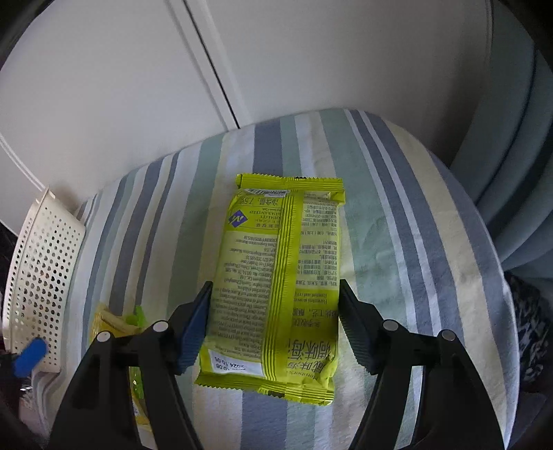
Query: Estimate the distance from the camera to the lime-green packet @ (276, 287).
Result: 3.9 in.
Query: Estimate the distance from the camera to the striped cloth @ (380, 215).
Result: 6.2 in.
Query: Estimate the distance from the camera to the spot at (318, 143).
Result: 8.3 in.
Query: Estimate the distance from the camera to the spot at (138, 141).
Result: 10.3 in.
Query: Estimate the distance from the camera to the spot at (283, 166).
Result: 8.1 in.
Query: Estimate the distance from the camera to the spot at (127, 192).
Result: 10.3 in.
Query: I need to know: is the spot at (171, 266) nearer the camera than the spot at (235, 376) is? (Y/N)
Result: N.
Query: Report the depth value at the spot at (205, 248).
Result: 7.1 in.
